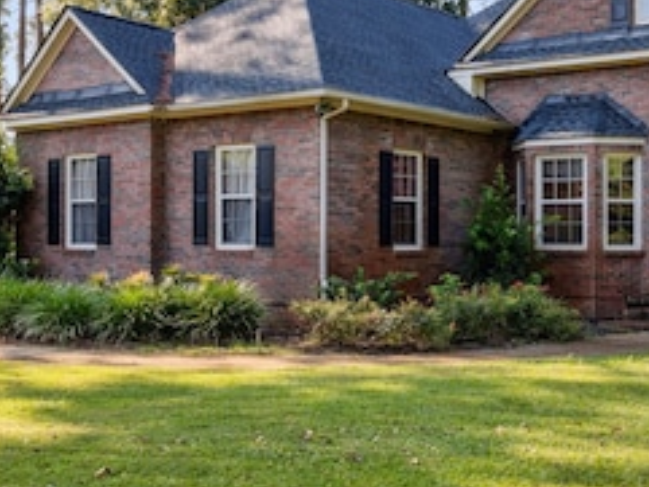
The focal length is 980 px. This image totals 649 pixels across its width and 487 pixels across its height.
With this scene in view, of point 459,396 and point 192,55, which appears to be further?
point 192,55

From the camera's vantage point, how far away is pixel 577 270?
612 inches

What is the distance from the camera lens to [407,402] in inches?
312

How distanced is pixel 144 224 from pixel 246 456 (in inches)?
441

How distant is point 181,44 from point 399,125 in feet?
16.5

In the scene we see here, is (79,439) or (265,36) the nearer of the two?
(79,439)

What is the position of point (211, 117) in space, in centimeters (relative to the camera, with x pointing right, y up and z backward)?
(-181, 207, -1628)

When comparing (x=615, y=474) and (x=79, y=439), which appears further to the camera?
(x=79, y=439)

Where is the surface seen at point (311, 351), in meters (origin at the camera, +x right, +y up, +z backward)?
(-0.15, -1.36, -12.41)

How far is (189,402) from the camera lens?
26.7 feet

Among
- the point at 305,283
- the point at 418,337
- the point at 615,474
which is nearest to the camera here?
the point at 615,474

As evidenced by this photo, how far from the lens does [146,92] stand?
16.8 metres

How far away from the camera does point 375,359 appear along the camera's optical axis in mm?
11485

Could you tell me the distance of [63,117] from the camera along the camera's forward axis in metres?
17.9

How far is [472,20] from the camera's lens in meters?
22.1

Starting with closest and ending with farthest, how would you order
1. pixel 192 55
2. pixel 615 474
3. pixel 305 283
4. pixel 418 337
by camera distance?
pixel 615 474 < pixel 418 337 < pixel 305 283 < pixel 192 55

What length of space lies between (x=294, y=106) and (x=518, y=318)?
15.5 ft

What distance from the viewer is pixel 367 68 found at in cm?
1582

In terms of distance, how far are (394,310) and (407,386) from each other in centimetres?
472

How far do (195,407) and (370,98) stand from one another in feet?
25.6

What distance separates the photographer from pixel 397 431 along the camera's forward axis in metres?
6.76

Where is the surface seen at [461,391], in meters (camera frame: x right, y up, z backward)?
(1.20, -1.28, -8.41)

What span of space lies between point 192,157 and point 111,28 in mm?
3464
